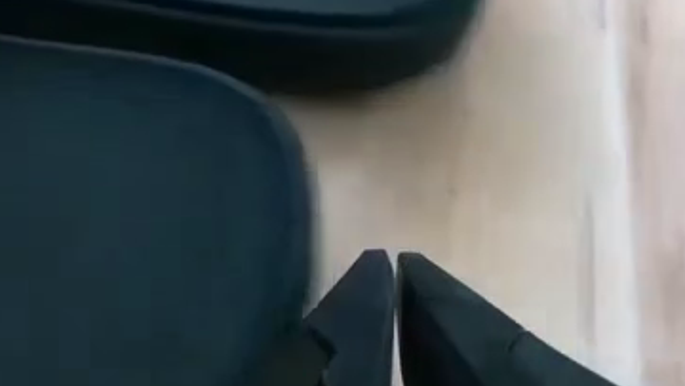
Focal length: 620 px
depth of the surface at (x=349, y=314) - 0.079 meters.
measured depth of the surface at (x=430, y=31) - 0.151 meters.
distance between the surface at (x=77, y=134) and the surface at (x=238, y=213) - 0.041 meters.
